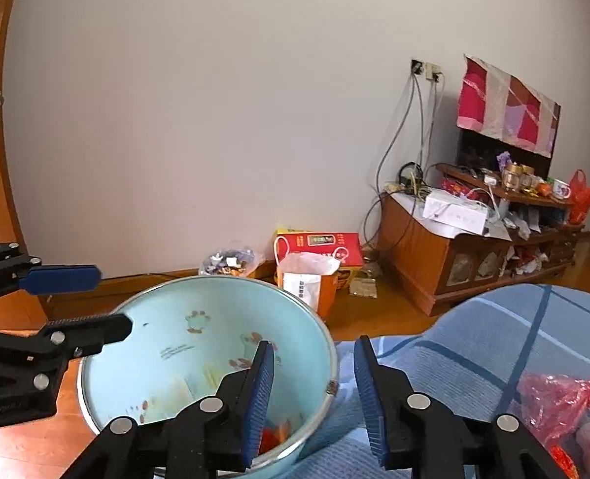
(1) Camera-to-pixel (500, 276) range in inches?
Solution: 48.9 inches.
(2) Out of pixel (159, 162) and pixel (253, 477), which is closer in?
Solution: Pixel (253, 477).
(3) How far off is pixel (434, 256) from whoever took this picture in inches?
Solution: 43.7 inches.
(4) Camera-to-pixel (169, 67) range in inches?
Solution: 38.2 inches.
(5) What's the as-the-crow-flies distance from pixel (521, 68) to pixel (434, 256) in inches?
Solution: 59.2 inches.
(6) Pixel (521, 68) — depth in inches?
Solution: 51.5 inches.
